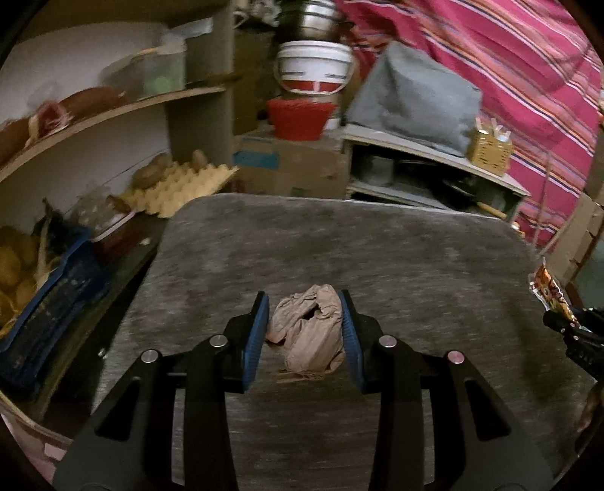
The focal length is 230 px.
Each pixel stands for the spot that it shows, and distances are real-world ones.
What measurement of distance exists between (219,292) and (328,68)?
0.843 m

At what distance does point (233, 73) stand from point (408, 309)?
686 mm

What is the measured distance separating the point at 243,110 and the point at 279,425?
81.2cm

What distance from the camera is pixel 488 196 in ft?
2.350

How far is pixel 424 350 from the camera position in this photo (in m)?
0.199

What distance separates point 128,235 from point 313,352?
1.587 ft

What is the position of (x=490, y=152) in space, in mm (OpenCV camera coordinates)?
(663, -310, 575)

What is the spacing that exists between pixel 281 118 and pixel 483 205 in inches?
29.80

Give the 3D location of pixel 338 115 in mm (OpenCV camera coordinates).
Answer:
(151, -513, 852)

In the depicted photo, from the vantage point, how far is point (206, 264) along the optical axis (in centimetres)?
27.3

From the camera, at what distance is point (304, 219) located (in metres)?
0.349

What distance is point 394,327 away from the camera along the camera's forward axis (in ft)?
0.726

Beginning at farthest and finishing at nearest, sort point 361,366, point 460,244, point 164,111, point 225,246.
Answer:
point 164,111 > point 460,244 > point 225,246 > point 361,366

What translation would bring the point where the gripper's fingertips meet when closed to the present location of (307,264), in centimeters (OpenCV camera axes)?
(0.8, -0.6, 15.6)

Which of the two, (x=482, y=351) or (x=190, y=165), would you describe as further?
(x=190, y=165)

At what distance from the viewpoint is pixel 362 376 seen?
63mm

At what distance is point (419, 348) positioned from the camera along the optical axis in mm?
201

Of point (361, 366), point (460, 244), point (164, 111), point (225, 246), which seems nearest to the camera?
point (361, 366)

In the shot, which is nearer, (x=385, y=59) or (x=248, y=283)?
(x=248, y=283)

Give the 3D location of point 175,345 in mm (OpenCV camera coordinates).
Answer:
(-122, 101, 186)

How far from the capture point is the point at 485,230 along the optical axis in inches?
14.78

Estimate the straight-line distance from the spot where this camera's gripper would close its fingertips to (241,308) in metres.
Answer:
0.124

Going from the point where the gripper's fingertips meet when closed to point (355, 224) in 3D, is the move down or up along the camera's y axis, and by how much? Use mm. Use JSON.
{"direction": "up", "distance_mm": 60}

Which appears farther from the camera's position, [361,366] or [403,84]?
[403,84]

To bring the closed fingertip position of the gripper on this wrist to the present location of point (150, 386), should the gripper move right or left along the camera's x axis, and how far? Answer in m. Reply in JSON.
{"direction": "left", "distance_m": 0.044}

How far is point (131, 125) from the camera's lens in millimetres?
494

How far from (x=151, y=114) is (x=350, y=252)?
0.736m
